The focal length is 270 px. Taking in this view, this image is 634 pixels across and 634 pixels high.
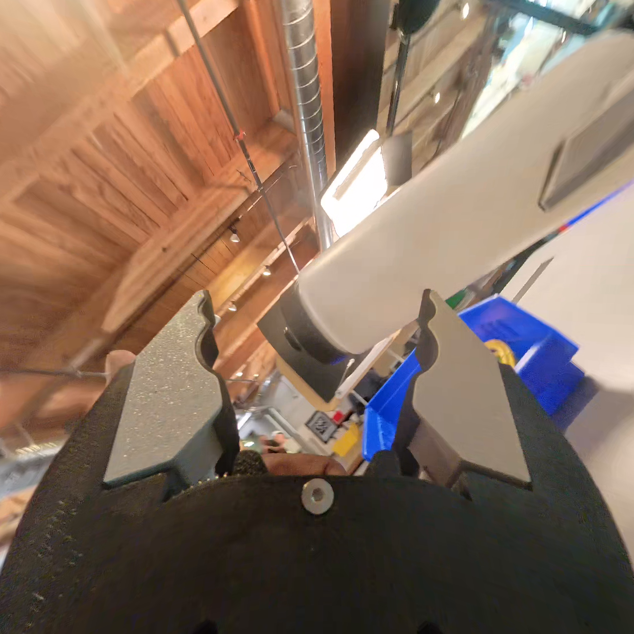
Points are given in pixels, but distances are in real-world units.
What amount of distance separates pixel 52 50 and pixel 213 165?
131.1 cm

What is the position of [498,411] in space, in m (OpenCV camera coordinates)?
(0.048, 0.025, 0.070)

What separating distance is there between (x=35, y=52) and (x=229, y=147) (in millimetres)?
1473

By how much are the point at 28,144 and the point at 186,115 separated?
1213 mm

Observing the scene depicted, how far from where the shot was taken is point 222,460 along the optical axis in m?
0.19

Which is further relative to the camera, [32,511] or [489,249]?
[489,249]

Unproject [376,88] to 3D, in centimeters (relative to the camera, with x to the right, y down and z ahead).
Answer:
(50.7, -194.3, 226.4)

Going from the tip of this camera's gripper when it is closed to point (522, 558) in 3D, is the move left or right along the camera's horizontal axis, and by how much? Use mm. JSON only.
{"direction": "right", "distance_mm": 33}

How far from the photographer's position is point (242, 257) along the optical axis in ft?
12.92

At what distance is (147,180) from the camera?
2.34 meters

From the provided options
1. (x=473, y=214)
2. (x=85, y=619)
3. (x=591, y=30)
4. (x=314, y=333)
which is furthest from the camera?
(x=591, y=30)

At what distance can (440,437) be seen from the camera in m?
0.06

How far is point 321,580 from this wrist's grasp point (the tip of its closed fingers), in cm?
12.5

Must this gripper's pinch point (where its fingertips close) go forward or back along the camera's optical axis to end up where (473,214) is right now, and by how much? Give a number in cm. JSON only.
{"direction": "back", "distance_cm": 1.9}

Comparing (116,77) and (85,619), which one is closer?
(85,619)

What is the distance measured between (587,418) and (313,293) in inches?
9.47

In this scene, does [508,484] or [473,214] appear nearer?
[508,484]

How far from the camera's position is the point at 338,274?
15.6 centimetres

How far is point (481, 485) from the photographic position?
56mm

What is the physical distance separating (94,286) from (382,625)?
335.9 centimetres

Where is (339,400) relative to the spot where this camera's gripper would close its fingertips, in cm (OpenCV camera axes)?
(5.6, 22.8, 52.5)

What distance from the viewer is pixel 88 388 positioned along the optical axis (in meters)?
3.38

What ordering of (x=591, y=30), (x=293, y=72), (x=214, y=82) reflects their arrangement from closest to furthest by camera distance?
(x=591, y=30)
(x=214, y=82)
(x=293, y=72)

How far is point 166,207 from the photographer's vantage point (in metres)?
2.63

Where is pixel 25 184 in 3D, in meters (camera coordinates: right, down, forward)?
(-1.634, -0.743, 1.491)

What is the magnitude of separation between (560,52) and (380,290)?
688.6 cm

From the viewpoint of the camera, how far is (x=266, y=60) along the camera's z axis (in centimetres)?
243.7
